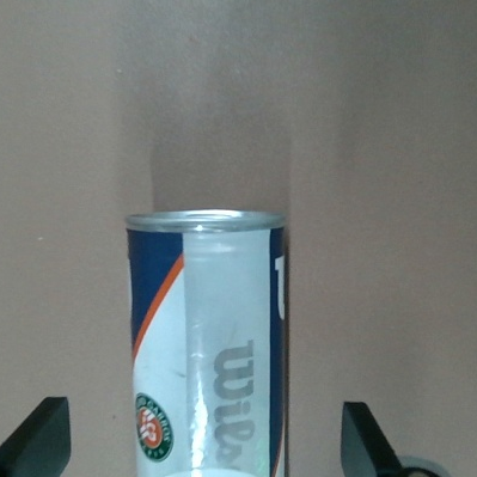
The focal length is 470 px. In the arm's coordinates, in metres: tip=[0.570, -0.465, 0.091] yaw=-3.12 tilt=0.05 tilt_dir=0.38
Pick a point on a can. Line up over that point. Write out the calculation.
Can: pixel (206, 267)
Where the gripper would land: (213, 398)
Error right in the picture ≈ -0.002 m
Error up in the picture ≈ 0.054 m
Picture right, in the arm's axes = (cos(yaw), sin(yaw)) = (cos(-3.12), sin(-3.12)) = (-1.000, -0.022)
Picture up, in the arm's axes = (-sin(yaw), cos(yaw)) = (0.022, -1.000)
Move = error right × picture right + error up × picture up = -0.002 × (-1.000, -0.022) + 0.054 × (0.022, -1.000) = (0.003, -0.054) m
Target = tip + move = (0.570, -0.465) + (0.003, -0.054) = (0.573, -0.519) m
Length of the move = √(0.003² + (-0.054)²) = 0.054 m
Lined up already (within 0.02 m)? 0.054 ≥ 0.02, so no
